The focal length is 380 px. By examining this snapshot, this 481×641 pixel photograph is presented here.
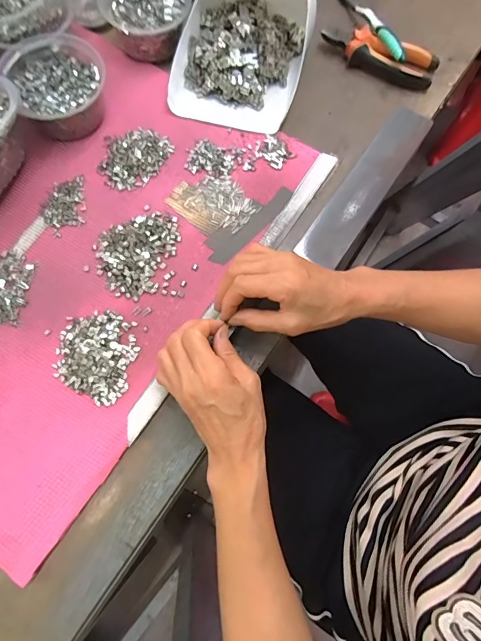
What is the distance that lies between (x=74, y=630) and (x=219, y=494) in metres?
0.170

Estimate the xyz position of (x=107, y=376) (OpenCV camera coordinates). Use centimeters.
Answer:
(-13.0, 5.4, 36.8)

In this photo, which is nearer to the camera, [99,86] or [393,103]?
[99,86]

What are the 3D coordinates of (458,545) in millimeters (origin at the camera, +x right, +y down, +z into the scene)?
(148, 153, 265)

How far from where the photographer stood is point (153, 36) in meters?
0.455

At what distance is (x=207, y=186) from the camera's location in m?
0.436

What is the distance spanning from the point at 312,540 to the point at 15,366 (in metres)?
0.420

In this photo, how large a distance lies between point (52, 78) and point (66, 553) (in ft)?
1.665

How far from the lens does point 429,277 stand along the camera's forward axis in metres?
0.366

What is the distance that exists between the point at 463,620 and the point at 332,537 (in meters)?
0.300

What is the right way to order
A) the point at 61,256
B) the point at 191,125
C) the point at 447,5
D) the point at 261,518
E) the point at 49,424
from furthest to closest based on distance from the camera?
the point at 447,5, the point at 191,125, the point at 61,256, the point at 49,424, the point at 261,518

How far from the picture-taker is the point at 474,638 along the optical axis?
211 millimetres

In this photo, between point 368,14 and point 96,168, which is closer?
point 96,168

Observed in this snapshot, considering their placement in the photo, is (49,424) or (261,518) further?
(49,424)

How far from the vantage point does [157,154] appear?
44.3 cm

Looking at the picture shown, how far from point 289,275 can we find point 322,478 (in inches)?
13.47

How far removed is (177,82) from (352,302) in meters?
0.361

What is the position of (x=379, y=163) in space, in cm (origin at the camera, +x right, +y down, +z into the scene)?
(16.5, -18.7, 45.5)

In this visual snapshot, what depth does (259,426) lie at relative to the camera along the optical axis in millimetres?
322

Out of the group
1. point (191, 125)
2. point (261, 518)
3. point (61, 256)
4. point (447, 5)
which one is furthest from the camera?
point (447, 5)

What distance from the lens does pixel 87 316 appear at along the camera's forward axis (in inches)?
15.34

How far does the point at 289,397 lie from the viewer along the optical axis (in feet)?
1.943

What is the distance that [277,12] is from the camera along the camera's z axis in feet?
1.590
